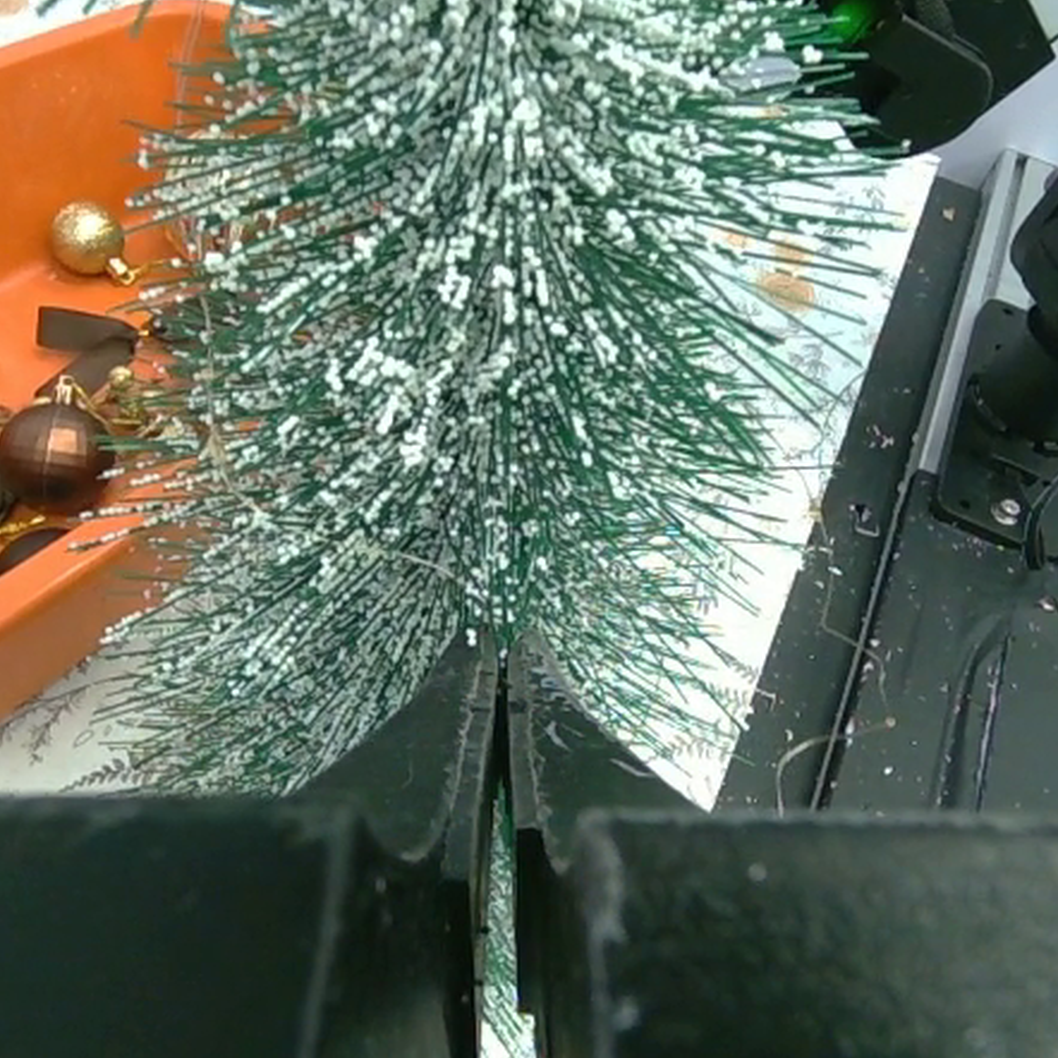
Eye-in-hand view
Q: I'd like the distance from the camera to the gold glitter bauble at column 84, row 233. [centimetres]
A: About 49.1 cm.
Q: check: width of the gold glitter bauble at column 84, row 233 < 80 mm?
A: Yep.
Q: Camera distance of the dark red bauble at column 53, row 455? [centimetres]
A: About 39.4 cm.
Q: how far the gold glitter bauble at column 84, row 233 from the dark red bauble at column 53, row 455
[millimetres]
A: About 162 mm.
